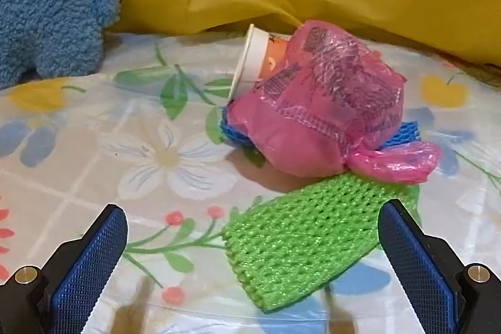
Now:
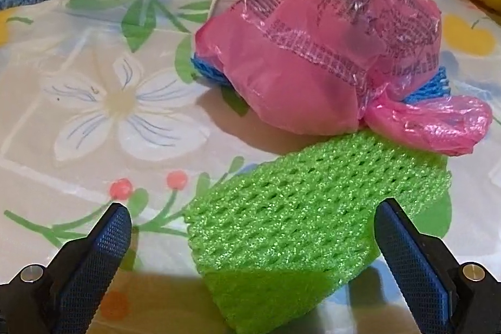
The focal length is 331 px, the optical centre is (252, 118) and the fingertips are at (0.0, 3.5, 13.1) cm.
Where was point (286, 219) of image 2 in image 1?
[294, 229]
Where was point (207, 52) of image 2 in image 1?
[236, 121]
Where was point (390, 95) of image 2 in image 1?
[365, 145]
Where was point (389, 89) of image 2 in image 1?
[364, 142]
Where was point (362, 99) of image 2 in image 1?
[343, 150]
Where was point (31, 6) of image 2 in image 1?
[81, 77]
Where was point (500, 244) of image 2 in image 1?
[464, 252]
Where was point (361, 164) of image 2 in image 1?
[345, 194]
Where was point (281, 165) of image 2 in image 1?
[289, 197]
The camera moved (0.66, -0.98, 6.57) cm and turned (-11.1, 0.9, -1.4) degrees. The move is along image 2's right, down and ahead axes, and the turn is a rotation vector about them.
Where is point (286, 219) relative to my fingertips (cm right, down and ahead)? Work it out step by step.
Same point in image 1: (294, 229)
Lens distortion: small
Corrected for the turn = (294, 229) rotated by (11.1, -0.9, 1.4) degrees = (285, 162)
Parallax in y = 162 - 219 = -57 px
Pixels from centre = 162 - 118 = 44 px
Depth = (focal length * move down - pixels from centre * move ahead) / parallax = (331 * (-0.98) - 44 * 6.57) / (-57) = (-324.38 - 289.08) / (-57) = -613.46 / (-57) = 10.8 cm
Right of the camera = (x - centre x) * depth / focal length = (286 - 252) * 10.8 / 331 = 1.1 cm
Down from the camera = (y - centre y) * depth / focal length = (219 - 118) * 10.8 / 331 = 3.3 cm
From the fingertips = (right, down, depth) - fingertips = (1.1, 3.3, 10.8) - (0.0, 3.5, 13.1) = (1.1, -0.2, -2.3) cm
Between the fingers? yes
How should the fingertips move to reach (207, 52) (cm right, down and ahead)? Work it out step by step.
Same point in image 1: (236, 121)
Lens distortion: small
Corrected for the turn = (236, 121) rotated by (11.1, -0.9, 1.4) degrees = (231, 56)
Parallax in x = 231 - 207 = 24 px
Pixels from centre = 231 - 252 = -21 px
Depth = (focal length * move right - pixels from centre * move ahead) / parallax = (331 * 0.66 - (-21) * 6.57) / 24 = (218.46 - (-137.97)) / 24 = 356.43 / 24 = 14.9 cm
Right of the camera = (x - centre x) * depth / focal length = (207 - 252) * 14.9 / 331 = -2.0 cm
Down from the camera = (y - centre y) * depth / focal length = (52 - 118) * 14.9 / 331 = -3.0 cm
From the fingertips = (right, down, depth) - fingertips = (-2.0, -3.0, 14.9) - (0.0, 3.5, 13.1) = (-2.0, -6.5, 1.8) cm
Between the fingers? no
